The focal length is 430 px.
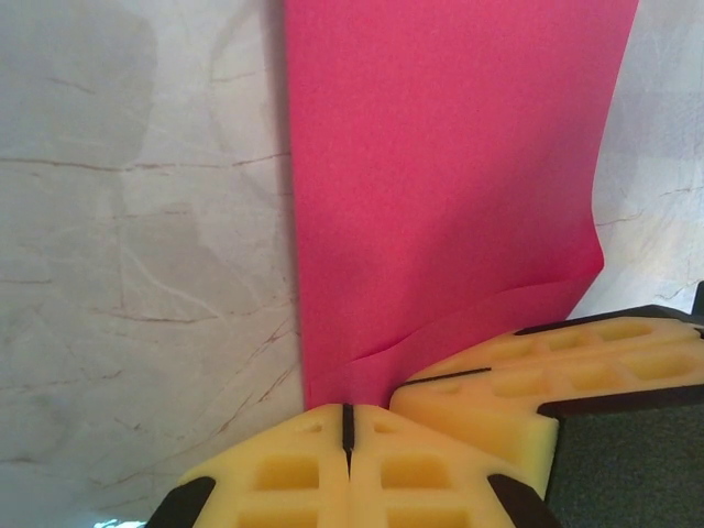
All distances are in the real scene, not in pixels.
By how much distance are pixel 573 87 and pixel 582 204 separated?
0.111 ft

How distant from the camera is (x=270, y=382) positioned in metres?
0.080

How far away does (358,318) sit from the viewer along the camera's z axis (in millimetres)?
86

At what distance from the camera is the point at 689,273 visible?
194 millimetres

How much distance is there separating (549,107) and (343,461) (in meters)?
0.089

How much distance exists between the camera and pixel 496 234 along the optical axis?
104 mm

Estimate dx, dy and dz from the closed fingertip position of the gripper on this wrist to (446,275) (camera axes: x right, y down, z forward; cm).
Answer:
(2.2, -3.3, 0.5)

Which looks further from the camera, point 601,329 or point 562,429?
point 601,329

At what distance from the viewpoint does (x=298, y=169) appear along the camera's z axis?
0.069 metres

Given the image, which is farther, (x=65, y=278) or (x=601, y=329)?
(x=601, y=329)

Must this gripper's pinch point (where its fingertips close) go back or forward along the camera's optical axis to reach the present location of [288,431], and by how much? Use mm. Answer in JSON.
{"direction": "back", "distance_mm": 17}

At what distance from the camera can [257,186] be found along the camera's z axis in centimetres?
6.7

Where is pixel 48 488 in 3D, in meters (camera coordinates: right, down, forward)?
(-0.044, 0.033, 0.063)

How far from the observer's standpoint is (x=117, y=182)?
0.056 meters

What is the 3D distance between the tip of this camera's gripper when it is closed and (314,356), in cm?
2.1

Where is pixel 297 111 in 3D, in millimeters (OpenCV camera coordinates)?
(-7, -24, 66)

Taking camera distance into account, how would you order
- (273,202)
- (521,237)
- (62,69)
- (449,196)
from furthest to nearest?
(521,237), (449,196), (273,202), (62,69)

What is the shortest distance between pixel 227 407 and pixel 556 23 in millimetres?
103

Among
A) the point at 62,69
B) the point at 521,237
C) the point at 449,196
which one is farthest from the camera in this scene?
the point at 521,237

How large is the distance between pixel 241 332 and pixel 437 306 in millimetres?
47

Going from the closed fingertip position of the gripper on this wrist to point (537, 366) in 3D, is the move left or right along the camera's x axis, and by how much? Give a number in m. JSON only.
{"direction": "right", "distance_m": 0.039}

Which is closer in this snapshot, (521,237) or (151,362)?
(151,362)

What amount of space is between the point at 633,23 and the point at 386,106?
3.23 inches

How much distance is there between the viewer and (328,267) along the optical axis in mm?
78

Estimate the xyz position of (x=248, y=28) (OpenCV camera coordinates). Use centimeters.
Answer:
(-1.3, -3.3, 5.9)

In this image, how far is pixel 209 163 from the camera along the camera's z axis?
0.203ft

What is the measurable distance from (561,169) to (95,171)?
4.14 inches
